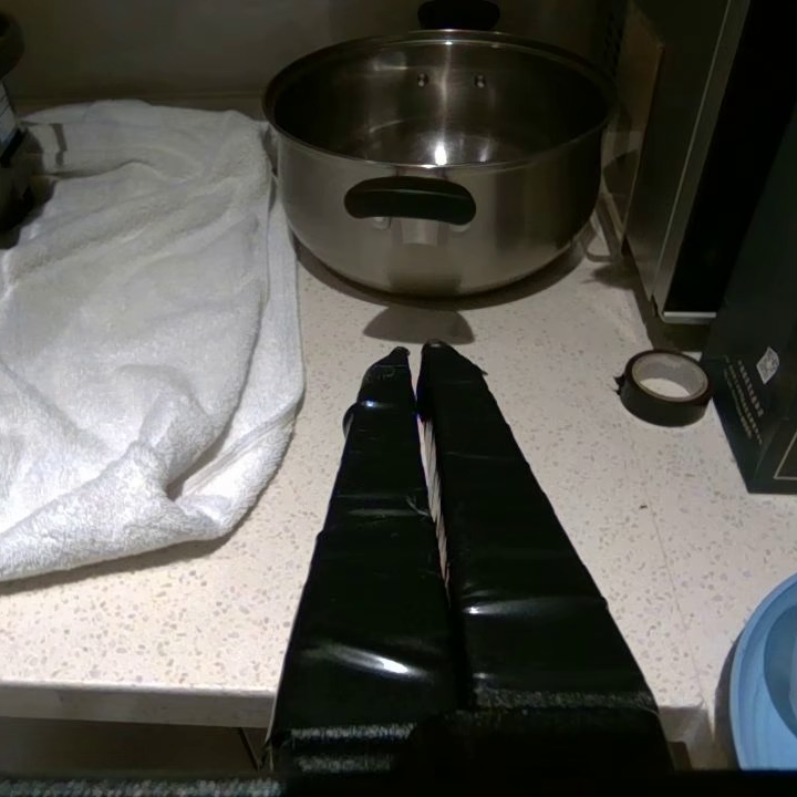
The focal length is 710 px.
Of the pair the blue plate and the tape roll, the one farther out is the tape roll.
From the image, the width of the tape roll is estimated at 51 mm.
